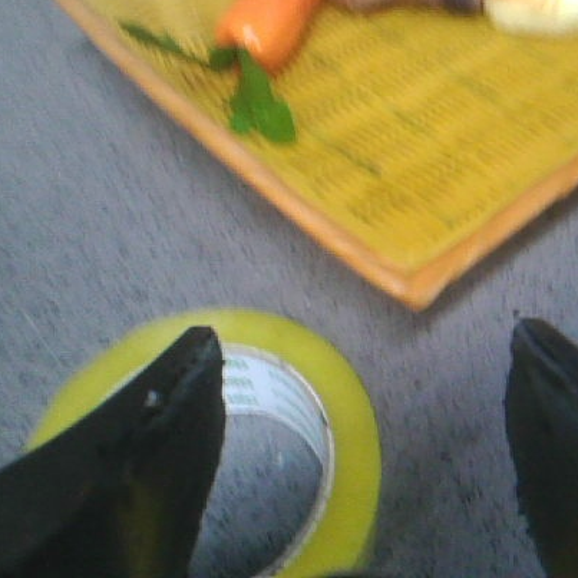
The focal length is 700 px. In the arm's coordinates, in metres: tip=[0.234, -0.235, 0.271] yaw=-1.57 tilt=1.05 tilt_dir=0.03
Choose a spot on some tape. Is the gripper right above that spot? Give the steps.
Tape: pixel (287, 376)
Spot straight below the gripper: (355, 570)
Error right in the image ≈ -0.024 m
Error up in the image ≈ 0.061 m
Image right, in the arm's axes = (cos(yaw), sin(yaw)) = (cos(-1.57), sin(-1.57)) = (0.001, -1.000)
Image up, in the arm's axes = (-sin(yaw), cos(yaw)) = (1.000, 0.001)
Move = error right × image right + error up × image up = -0.024 × (0.001, -1.000) + 0.061 × (1.000, 0.001) = (0.061, 0.024) m
Goal = tip + move = (0.234, -0.235) + (0.061, 0.024) = (0.295, -0.211) m
Length of the move = √(0.061² + 0.024²) = 0.066 m
Lined up (within 0.02 m)? 0.066 ≥ 0.02, so no
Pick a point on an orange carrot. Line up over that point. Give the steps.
Orange carrot: pixel (267, 19)
Spot straight below the gripper: (355, 570)
Error right in the image ≈ -0.052 m
Error up in the image ≈ 0.268 m
Image right, in the arm's axes = (cos(yaw), sin(yaw)) = (cos(-1.57), sin(-1.57)) = (0.001, -1.000)
Image up, in the arm's axes = (-sin(yaw), cos(yaw)) = (1.000, 0.001)
Move = error right × image right + error up × image up = -0.052 × (0.001, -1.000) + 0.268 × (1.000, 0.001) = (0.268, 0.052) m
Goal = tip + move = (0.234, -0.235) + (0.268, 0.052) = (0.502, -0.183) m
Length of the move = √(0.268² + 0.052²) = 0.273 m
Already lined up (within 0.02 m)? 0.273 ≥ 0.02, so no
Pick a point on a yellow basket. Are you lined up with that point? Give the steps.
Yellow basket: pixel (446, 126)
Spot straight below the gripper: (355, 570)
Error right in the image ≈ 0.045 m
Error up in the image ≈ 0.223 m
Image right, in the arm's axes = (cos(yaw), sin(yaw)) = (cos(-1.57), sin(-1.57)) = (0.001, -1.000)
Image up, in the arm's axes = (-sin(yaw), cos(yaw)) = (1.000, 0.001)
Move = error right × image right + error up × image up = 0.045 × (0.001, -1.000) + 0.223 × (1.000, 0.001) = (0.223, -0.045) m
Goal = tip + move = (0.234, -0.235) + (0.223, -0.045) = (0.457, -0.280) m
Length of the move = √(0.223² + (-0.045)²) = 0.227 m
Lined up (within 0.02 m)? 0.227 ≥ 0.02, so no
